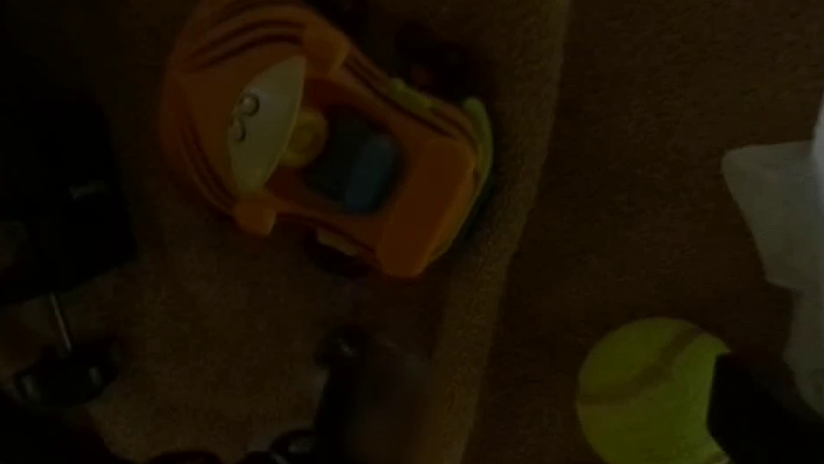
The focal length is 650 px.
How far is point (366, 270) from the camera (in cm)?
26.3
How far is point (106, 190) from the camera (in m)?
0.266
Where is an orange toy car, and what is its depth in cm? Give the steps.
Position in the image: (415, 201)
Endpoints: (254, 233), (368, 57)
Apparent span = sqrt((368 - 254)^2 + (233 - 57)^2) = 210 px
Real span: about 6.9 cm
Distance from the camera = focal length * real span / apparent span = 650 * 6.9 / 210 = 21.4 cm
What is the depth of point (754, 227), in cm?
22.7
